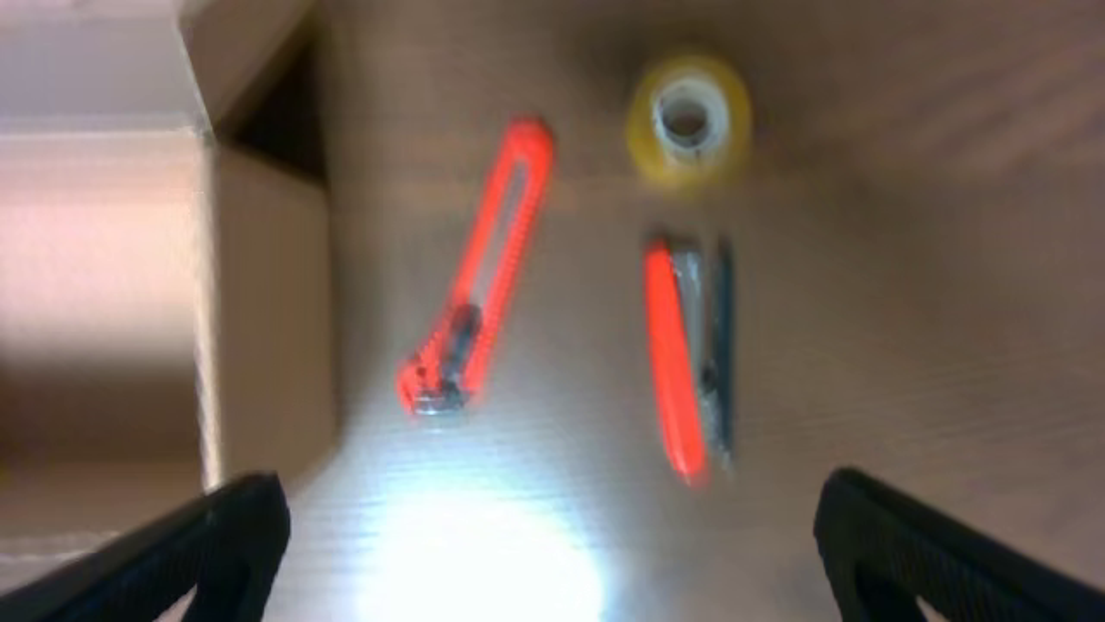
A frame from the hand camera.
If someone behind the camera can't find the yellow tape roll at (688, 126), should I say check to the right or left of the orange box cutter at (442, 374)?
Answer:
right
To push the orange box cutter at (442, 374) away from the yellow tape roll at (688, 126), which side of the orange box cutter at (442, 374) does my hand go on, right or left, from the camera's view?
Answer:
right
